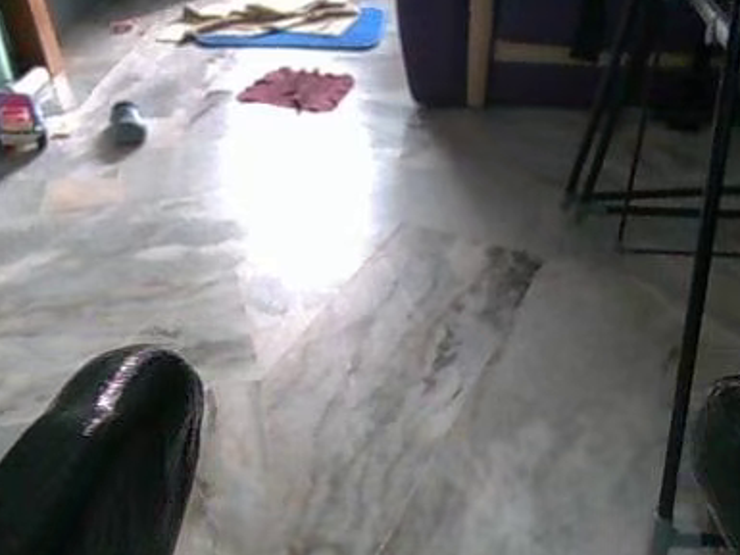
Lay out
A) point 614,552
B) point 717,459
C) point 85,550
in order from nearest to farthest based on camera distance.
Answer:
point 85,550
point 717,459
point 614,552

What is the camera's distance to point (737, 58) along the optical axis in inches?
30.80

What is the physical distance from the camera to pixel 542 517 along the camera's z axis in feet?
3.19

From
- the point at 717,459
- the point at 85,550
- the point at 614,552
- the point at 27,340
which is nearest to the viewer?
the point at 85,550

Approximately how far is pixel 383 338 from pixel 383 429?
0.648 ft

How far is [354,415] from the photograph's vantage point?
113.3 centimetres

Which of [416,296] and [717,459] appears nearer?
[717,459]

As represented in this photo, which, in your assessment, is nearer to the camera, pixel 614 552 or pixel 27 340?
pixel 614 552

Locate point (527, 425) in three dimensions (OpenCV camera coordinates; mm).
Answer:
(227, 214, 1102)

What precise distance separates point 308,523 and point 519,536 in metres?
0.27

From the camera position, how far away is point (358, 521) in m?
0.98

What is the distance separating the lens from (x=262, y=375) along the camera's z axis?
1.21 meters

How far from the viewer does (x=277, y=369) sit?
47.89 inches

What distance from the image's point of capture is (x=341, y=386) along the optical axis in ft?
3.88

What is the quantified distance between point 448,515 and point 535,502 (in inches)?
4.58

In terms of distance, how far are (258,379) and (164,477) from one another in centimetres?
113.8

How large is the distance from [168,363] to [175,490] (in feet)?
0.05

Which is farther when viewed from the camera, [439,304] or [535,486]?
[439,304]

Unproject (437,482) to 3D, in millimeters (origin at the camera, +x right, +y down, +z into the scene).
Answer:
(90, 276, 1024)

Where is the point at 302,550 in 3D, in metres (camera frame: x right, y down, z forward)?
(-0.084, 0.340, 0.948)

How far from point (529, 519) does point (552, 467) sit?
0.311 ft

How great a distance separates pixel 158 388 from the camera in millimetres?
87

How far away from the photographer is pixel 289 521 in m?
0.98
